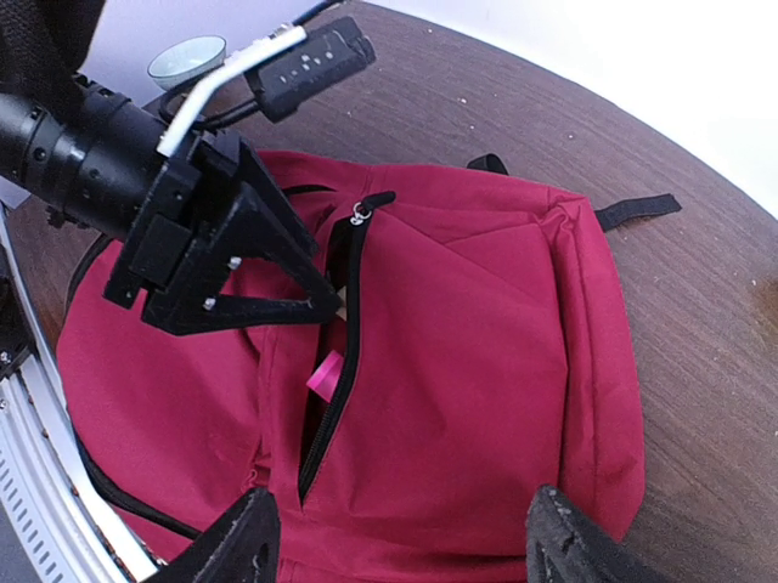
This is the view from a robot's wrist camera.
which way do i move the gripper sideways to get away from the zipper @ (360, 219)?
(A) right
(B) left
A
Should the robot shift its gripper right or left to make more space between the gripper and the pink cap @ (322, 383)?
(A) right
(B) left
A
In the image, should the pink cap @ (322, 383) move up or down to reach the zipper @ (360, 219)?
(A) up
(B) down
A
